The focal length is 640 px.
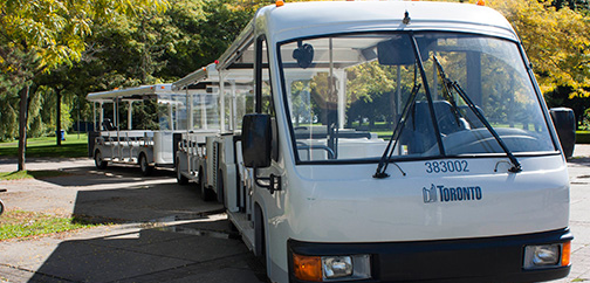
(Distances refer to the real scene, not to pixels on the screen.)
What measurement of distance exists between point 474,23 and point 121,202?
356 inches

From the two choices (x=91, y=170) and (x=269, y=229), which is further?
(x=91, y=170)

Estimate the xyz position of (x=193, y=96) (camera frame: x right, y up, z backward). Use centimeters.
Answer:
(-227, 101, -1438)

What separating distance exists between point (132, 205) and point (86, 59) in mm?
10684

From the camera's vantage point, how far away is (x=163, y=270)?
22.2 feet

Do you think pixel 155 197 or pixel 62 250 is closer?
pixel 62 250

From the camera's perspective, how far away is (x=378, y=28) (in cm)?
491

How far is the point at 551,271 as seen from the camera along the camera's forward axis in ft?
14.6

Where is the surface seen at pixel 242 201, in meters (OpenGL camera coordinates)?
(-0.63, -0.72, -7.70)

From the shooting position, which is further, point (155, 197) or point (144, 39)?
point (144, 39)

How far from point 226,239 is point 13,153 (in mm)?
28082

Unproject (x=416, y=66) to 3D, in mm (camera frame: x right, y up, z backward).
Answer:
(901, 562, -4829)

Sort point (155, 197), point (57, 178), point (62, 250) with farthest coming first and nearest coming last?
1. point (57, 178)
2. point (155, 197)
3. point (62, 250)

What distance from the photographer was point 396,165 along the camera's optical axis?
448cm

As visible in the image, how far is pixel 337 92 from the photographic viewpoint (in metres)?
5.25

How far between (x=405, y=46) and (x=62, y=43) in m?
8.52

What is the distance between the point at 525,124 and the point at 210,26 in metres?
28.1

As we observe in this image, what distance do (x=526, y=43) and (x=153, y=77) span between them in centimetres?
1489

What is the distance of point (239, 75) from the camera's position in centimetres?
869

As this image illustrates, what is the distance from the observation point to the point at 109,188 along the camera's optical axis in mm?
15238

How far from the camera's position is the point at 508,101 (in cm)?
501

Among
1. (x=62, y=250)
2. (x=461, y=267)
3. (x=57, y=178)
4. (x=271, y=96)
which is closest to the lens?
(x=461, y=267)

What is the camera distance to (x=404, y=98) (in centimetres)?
484
